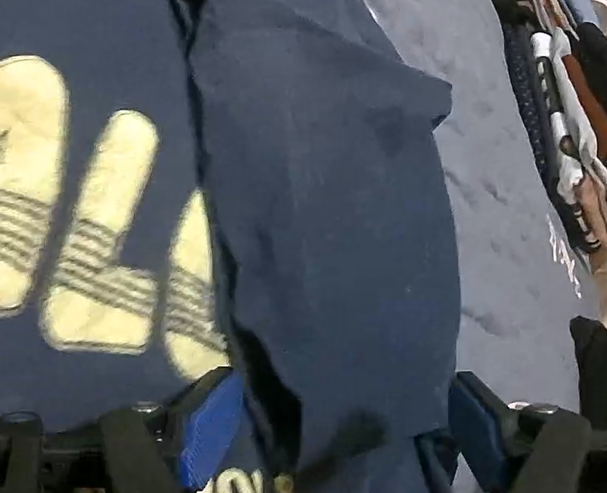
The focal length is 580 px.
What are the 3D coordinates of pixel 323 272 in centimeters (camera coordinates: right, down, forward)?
(0.7, 0.9, 19.5)

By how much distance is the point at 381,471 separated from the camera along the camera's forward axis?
0.189 m

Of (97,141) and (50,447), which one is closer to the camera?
(50,447)

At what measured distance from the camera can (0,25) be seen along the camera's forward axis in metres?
0.121

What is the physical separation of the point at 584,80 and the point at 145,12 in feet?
2.699

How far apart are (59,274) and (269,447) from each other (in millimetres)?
77

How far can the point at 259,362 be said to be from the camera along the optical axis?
16.6cm

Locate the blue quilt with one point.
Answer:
(494, 164)

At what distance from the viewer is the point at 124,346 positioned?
131mm

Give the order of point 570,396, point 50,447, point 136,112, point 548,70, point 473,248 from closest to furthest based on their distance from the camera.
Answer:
point 50,447, point 136,112, point 473,248, point 570,396, point 548,70

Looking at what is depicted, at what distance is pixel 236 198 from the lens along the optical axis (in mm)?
176

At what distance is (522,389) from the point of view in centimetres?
39.0

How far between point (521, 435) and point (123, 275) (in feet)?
0.316

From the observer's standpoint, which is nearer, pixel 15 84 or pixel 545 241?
pixel 15 84

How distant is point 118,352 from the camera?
0.423ft

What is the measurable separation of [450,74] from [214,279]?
1.240 feet

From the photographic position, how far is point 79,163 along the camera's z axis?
5.24 inches

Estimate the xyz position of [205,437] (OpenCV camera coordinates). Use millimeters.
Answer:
(-20, 38, 112)
